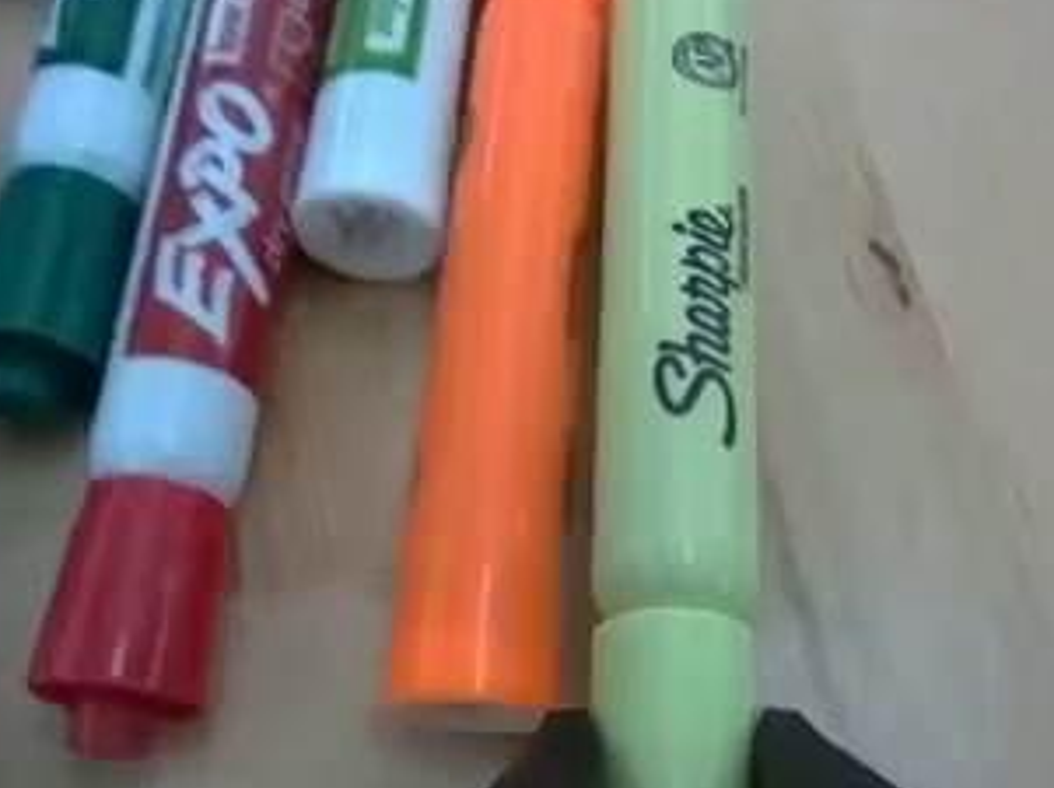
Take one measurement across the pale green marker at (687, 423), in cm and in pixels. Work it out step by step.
True size ≈ 1.6 cm
Edges: (597, 423), (754, 423)
Apparent size = 754 - 597 = 157 px
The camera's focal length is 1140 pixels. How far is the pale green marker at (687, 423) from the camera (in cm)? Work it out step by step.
Depth = focal length · true size / apparent size = 1140 · 1.6 / 157 = 11.6 cm
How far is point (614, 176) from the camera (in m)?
0.13
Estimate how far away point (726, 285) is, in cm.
12.0
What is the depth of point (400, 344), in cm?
14.4
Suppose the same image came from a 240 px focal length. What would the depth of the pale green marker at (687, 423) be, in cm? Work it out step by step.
Depth = focal length · true size / apparent size = 240 · 1.6 / 157 = 2.4 cm
